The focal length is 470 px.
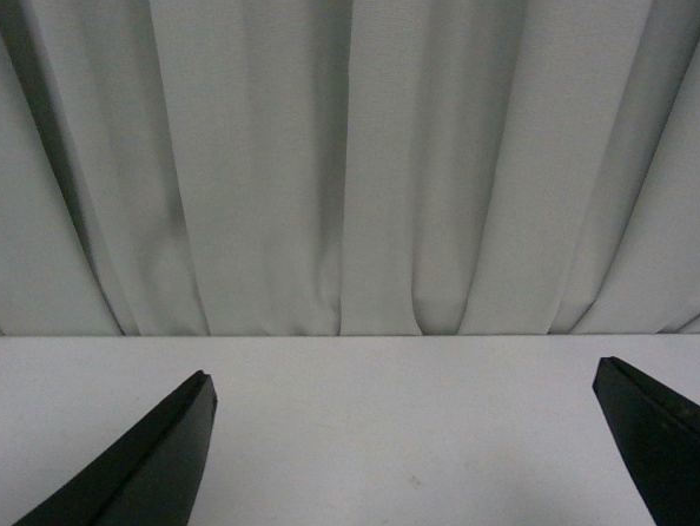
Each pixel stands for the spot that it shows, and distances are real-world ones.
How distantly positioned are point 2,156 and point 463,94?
1.232 ft

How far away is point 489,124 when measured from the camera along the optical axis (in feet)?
1.24

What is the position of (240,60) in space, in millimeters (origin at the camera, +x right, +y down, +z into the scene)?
(-77, -143, 331)

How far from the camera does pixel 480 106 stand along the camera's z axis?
370mm

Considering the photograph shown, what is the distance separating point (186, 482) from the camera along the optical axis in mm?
87

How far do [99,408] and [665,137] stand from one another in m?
0.54

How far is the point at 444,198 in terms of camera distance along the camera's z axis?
0.41m

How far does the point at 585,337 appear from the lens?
514 millimetres

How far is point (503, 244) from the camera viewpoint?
422mm

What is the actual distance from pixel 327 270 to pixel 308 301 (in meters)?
0.04

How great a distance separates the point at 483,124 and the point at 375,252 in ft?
0.47

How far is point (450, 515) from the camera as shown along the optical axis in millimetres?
337

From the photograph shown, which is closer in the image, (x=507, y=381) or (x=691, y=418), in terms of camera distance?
(x=691, y=418)

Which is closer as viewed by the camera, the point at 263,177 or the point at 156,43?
the point at 156,43

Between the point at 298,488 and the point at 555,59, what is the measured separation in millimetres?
366

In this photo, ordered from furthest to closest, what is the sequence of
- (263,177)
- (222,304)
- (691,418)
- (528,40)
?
(222,304)
(263,177)
(528,40)
(691,418)

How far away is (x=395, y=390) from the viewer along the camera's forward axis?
0.45 m

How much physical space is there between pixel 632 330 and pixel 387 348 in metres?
0.27

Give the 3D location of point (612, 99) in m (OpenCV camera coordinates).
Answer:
(0.192, -0.120, 0.343)

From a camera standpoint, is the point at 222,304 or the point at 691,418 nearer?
the point at 691,418

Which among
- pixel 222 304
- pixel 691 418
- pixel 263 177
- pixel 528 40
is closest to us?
pixel 691 418

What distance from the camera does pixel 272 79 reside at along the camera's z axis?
1.137ft

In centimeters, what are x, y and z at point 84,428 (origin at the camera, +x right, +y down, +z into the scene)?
(-23.7, 14.8, 41.2)
